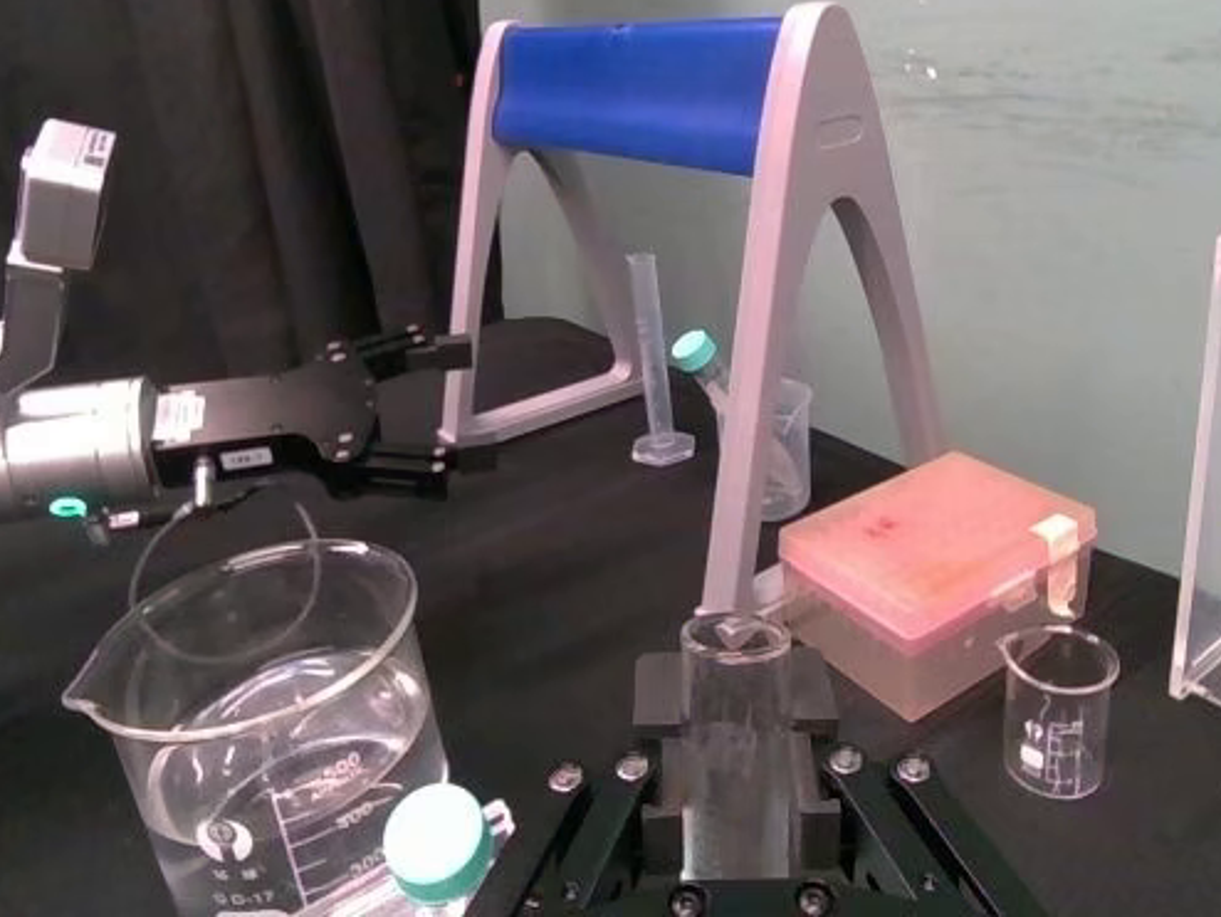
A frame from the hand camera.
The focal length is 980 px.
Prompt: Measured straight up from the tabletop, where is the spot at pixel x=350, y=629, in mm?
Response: 90 mm

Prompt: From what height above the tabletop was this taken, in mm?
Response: 290 mm

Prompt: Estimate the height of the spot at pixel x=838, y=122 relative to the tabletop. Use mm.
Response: 226 mm

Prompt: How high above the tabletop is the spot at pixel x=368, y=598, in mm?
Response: 105 mm

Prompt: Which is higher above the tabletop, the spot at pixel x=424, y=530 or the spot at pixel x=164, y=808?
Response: the spot at pixel x=164, y=808

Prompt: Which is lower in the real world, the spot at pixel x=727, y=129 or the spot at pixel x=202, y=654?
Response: the spot at pixel x=202, y=654

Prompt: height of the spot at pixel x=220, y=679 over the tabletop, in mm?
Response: 87 mm

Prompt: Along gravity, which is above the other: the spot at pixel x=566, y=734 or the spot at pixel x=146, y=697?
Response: the spot at pixel x=146, y=697

